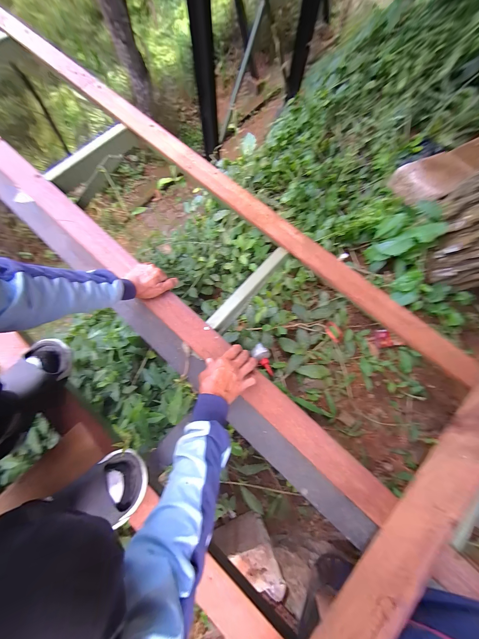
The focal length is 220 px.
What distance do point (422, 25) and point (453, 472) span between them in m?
1.888

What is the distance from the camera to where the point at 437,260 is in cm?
68.3

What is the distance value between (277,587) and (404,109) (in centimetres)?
194.3

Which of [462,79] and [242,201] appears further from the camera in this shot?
[462,79]

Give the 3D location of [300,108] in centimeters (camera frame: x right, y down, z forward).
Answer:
(33.9, -117.9, 120.6)

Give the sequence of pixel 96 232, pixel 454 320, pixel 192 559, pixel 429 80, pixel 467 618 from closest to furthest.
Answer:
pixel 192 559 < pixel 467 618 < pixel 96 232 < pixel 454 320 < pixel 429 80

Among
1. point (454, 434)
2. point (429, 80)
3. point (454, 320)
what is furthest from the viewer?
point (429, 80)

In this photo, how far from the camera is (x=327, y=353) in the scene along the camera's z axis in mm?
748

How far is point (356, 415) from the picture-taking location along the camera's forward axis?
0.712 metres

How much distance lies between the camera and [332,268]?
1.826 feet

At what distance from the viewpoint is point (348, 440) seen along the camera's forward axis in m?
0.696

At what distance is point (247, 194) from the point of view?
608 millimetres

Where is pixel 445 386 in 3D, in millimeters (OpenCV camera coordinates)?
(699, 226, 733)

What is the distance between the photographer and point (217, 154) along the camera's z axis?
3.377ft

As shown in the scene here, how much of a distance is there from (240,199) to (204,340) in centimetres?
40.4

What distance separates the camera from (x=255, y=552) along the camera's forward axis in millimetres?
549

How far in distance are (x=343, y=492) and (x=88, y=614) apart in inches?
18.20

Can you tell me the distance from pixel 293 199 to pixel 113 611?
3.562ft

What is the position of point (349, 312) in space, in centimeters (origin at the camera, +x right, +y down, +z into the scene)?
(39.6, -2.5, 78.1)

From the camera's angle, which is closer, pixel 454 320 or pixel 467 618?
pixel 467 618

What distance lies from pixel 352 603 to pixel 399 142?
5.141ft

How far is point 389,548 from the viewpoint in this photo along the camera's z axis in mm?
369

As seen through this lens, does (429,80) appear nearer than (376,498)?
No
